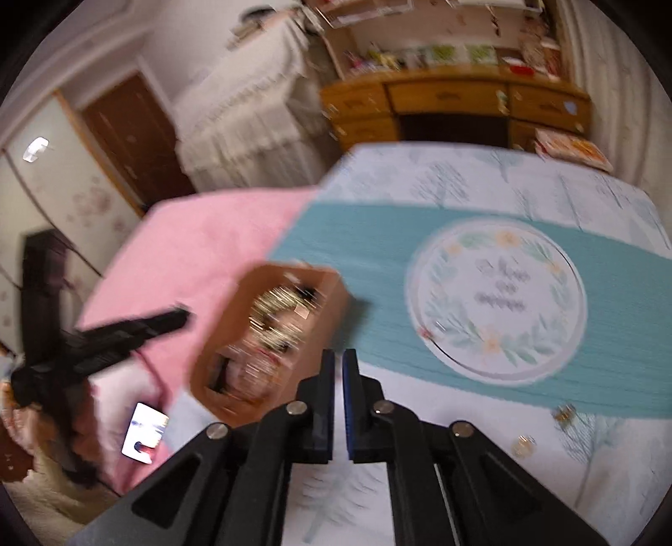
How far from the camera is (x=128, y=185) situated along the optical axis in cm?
205.8

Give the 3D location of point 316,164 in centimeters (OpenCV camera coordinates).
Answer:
(-10.9, -66.5, 125.1)

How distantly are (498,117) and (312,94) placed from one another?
887 mm

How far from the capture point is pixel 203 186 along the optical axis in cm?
190.5

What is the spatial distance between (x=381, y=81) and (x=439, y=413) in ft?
3.728

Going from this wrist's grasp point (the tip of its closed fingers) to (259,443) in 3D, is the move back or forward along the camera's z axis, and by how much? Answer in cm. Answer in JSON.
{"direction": "back", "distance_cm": 6.7}

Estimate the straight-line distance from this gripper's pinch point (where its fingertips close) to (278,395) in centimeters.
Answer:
9.8

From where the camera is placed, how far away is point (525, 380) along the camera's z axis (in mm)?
166

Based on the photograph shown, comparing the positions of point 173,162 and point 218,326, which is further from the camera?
point 173,162

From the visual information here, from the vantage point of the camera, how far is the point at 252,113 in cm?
110.7

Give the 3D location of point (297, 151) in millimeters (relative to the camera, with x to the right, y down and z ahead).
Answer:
(-211, -727, 1210)

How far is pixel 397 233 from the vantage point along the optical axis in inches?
12.55

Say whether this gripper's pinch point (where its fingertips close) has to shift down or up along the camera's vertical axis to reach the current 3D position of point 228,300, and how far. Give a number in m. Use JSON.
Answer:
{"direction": "up", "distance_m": 0.023}

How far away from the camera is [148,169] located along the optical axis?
2.178 m

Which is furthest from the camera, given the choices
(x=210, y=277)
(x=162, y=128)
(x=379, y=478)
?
(x=162, y=128)

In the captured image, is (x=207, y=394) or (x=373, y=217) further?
(x=373, y=217)

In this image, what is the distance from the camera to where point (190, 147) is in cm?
158.3

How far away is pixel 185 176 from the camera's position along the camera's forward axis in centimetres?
257.6

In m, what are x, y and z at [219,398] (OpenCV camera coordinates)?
(-0.132, 0.123, 0.249)

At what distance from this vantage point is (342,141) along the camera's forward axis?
1160 mm

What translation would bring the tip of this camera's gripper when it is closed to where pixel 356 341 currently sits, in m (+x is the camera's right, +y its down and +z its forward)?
(0.018, 0.015, 0.121)

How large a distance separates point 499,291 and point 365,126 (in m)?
1.106

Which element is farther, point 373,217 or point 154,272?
point 154,272

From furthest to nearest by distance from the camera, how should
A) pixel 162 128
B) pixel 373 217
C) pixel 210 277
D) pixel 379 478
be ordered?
pixel 162 128, pixel 210 277, pixel 373 217, pixel 379 478

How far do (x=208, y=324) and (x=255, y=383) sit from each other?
1.229 feet

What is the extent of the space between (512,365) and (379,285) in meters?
0.163

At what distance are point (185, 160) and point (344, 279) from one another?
2271mm
